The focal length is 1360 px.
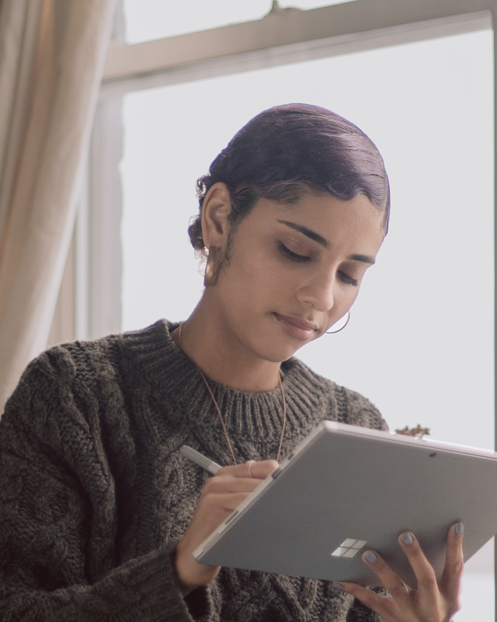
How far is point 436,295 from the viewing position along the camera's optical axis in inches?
73.2

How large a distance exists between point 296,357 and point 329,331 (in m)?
0.32

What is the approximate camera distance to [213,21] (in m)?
2.15

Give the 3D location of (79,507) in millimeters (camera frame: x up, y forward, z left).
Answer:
(-186, 1295, 160)

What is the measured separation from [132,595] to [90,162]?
3.97ft

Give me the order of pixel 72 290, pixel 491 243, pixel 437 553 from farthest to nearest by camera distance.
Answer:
pixel 72 290
pixel 491 243
pixel 437 553

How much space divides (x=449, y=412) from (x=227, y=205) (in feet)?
1.86

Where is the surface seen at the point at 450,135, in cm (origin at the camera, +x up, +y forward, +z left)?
(24, 187, -28)

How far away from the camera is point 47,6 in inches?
81.7

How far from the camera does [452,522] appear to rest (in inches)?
47.5

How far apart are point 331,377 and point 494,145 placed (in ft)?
1.32

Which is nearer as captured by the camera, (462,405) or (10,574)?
(10,574)

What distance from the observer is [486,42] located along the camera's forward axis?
6.10ft

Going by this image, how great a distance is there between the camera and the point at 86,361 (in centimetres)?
138

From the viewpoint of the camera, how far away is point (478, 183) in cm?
184

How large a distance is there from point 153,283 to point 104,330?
127 mm

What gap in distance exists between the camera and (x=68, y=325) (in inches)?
86.7

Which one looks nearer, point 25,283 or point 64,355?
point 64,355

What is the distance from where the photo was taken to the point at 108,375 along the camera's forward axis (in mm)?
1377

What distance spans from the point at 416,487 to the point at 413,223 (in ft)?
2.65

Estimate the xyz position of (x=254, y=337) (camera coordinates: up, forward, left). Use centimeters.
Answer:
(-3, 139, -1)

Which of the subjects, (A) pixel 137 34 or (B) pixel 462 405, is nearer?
(B) pixel 462 405

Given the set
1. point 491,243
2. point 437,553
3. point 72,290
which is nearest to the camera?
point 437,553
